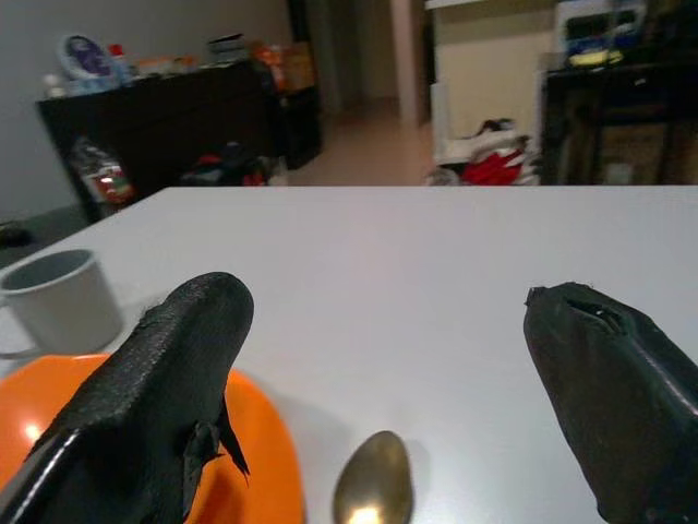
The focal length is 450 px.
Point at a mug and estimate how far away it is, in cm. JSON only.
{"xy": [53, 300], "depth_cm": 37.0}
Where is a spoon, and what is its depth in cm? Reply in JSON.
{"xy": [372, 492], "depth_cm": 23.4}
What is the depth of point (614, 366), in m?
0.070
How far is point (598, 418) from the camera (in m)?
0.074
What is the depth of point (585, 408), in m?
0.078
